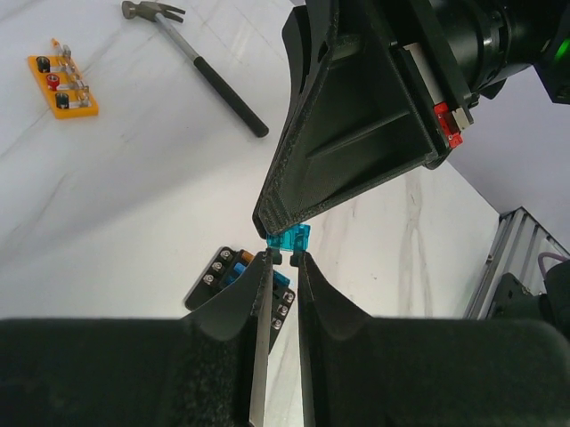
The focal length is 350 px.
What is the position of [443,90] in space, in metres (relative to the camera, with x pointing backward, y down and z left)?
(-0.144, -0.052, -0.066)

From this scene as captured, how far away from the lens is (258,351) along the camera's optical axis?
0.086 meters

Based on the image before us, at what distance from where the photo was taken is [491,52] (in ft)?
0.555

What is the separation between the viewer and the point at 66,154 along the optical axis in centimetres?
31.2

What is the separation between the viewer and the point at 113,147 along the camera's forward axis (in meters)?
0.337

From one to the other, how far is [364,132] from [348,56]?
0.110 ft

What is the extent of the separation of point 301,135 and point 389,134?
40 mm

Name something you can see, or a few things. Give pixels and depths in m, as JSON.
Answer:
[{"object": "hammer", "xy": [200, 67], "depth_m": 0.437}, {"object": "small teal-blue fuse", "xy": [290, 238], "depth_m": 0.148}]

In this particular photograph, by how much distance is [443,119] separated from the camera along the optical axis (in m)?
0.143

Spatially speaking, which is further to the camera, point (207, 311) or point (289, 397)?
point (289, 397)

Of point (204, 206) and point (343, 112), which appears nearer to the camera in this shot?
point (343, 112)

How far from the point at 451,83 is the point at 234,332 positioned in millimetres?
133

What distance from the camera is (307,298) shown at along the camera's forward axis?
0.309 ft

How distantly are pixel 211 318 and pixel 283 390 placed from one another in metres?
0.249

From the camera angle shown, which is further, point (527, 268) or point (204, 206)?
point (527, 268)

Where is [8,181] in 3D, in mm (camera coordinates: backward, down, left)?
(-279, -27, 224)

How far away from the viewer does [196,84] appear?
1.417 ft

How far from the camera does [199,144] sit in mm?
387
